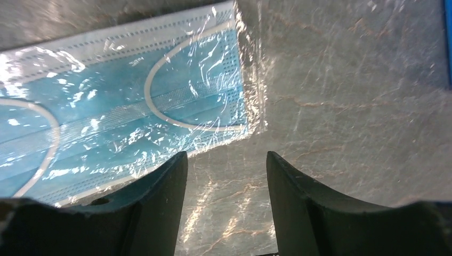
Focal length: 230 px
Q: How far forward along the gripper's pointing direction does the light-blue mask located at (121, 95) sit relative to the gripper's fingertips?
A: 1.7 cm
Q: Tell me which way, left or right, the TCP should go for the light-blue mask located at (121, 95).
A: left
